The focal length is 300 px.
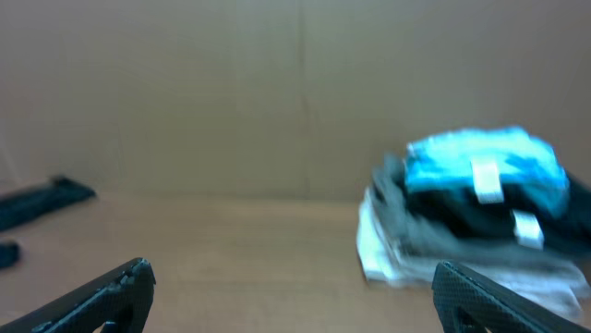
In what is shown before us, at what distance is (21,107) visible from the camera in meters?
0.736

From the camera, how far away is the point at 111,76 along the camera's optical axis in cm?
66.2

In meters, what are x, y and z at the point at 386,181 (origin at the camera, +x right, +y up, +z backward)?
(0.162, -0.029, -0.517)

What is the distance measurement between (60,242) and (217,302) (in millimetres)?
353

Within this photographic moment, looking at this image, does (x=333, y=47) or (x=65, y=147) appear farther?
(x=65, y=147)

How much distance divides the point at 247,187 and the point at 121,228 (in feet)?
0.869

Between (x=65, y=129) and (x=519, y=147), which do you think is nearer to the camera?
(x=519, y=147)

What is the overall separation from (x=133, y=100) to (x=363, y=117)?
50.9cm

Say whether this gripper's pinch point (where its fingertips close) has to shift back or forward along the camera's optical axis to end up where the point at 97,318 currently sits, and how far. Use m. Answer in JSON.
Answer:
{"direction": "back", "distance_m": 0.026}

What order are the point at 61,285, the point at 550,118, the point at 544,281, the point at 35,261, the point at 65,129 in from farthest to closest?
the point at 65,129
the point at 550,118
the point at 35,261
the point at 61,285
the point at 544,281

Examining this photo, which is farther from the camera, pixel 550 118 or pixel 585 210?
pixel 550 118

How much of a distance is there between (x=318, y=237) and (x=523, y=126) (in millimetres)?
435

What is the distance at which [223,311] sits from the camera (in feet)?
1.205

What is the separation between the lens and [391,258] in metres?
0.421

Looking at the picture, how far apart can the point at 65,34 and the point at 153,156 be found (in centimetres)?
32.0

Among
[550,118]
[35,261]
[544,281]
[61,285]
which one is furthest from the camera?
[550,118]

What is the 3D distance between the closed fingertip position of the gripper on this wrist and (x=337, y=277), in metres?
0.350

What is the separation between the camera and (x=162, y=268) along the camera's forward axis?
44.9cm

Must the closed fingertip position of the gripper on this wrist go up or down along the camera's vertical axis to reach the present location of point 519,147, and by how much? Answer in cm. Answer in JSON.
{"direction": "up", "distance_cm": 5.8}

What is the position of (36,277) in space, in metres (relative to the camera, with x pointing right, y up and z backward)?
(-0.381, -0.166, -0.441)

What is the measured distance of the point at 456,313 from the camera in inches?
3.25

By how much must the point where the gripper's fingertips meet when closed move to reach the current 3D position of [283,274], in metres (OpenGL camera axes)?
(-0.014, -0.122, -0.335)

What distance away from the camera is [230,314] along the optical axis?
362 millimetres

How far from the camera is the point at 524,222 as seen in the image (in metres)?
0.367

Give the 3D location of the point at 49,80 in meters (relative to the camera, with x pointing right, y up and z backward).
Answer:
(-0.570, 0.197, -0.694)

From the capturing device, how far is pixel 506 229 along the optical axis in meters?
0.364

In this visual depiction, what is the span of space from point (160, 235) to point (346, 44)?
494mm
